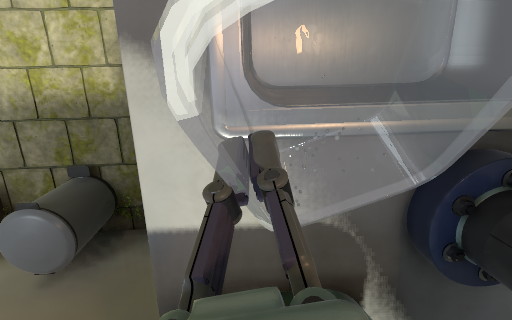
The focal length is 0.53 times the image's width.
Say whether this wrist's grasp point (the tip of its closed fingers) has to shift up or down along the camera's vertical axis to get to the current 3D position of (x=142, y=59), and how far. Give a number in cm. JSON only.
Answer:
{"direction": "up", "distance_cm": 10.9}

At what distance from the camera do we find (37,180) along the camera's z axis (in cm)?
123.8

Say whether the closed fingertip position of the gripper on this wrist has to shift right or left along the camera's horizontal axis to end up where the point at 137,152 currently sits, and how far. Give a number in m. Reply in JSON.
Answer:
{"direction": "left", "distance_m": 0.134}

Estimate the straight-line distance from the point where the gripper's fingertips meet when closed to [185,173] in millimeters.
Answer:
217

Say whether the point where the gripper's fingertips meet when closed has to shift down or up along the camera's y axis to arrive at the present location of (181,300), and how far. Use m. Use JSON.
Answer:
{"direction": "down", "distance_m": 0.037}

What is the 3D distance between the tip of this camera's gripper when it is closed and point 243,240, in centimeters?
25.3

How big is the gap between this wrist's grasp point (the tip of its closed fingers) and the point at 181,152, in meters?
0.211

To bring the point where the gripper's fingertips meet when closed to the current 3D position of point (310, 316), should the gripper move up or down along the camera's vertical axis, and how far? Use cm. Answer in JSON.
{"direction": "down", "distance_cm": 2.7}

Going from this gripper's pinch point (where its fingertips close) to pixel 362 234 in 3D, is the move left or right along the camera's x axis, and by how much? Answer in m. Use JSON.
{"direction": "right", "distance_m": 0.145}

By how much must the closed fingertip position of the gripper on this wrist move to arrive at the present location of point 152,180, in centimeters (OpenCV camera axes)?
(-12.0, 2.2, 20.1)

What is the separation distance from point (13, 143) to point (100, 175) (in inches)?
14.60

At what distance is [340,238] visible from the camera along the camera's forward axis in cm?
36.9

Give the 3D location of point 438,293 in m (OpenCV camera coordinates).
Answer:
(0.267, 0.196, 0.406)

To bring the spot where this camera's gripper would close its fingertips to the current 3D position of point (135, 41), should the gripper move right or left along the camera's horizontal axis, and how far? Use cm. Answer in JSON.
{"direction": "left", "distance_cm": 12.2}

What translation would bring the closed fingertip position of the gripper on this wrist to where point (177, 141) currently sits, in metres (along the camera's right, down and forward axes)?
(-0.087, -0.024, 0.190)

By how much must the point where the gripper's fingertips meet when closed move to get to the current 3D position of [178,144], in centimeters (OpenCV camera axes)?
(-8.7, -2.0, 19.1)

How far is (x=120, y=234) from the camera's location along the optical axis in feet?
4.239

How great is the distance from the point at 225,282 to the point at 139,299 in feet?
2.249

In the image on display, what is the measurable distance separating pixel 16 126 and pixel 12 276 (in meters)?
0.604

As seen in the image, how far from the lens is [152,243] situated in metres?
0.353
